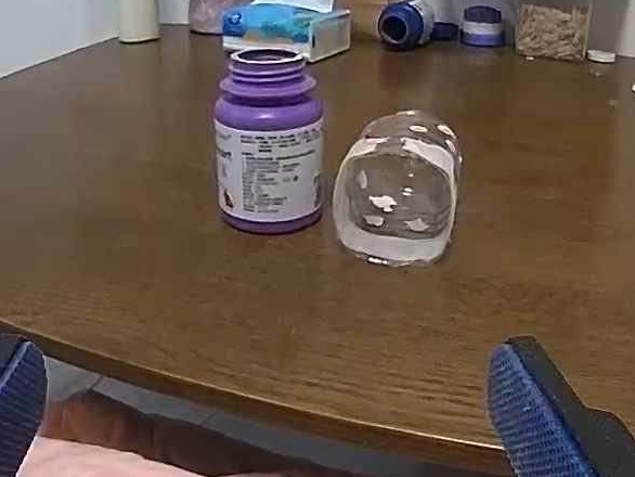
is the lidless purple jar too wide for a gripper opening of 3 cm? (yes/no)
yes
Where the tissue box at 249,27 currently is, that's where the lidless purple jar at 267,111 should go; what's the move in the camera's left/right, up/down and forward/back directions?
left 2.1 cm, up 13.9 cm, forward 45.7 cm
